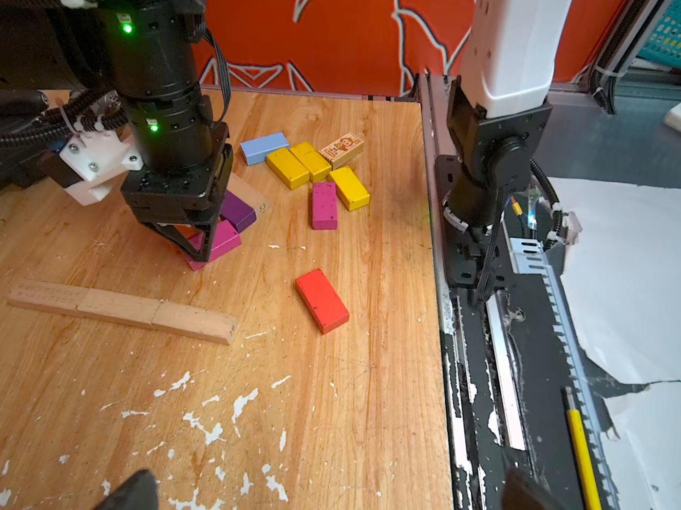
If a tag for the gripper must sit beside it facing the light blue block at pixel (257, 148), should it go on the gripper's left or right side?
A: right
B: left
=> B
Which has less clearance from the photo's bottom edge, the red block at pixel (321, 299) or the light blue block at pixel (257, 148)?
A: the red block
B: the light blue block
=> A
